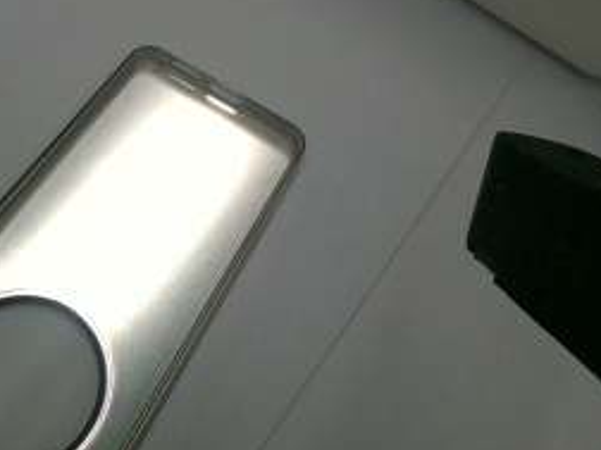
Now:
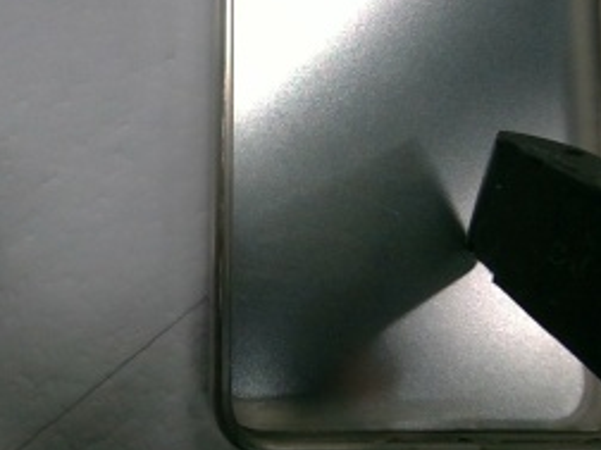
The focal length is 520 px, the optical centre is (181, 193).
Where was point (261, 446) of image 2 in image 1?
out of view
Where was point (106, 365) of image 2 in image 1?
out of view
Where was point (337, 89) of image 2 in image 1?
out of view
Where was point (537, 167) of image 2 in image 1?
on the gripper
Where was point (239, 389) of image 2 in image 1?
out of view
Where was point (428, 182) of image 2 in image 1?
out of view
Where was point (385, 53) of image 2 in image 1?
out of view
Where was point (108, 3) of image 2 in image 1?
out of view
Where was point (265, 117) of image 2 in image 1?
out of view
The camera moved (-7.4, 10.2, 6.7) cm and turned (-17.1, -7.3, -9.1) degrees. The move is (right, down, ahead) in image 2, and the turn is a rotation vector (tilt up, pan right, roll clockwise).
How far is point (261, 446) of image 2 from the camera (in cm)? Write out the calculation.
Same point in image 1: out of view, so can't triangulate
Depth ~ 9.0 cm
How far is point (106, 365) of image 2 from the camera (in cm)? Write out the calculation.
Same point in image 1: out of view, so can't triangulate
Depth ~ 9.2 cm
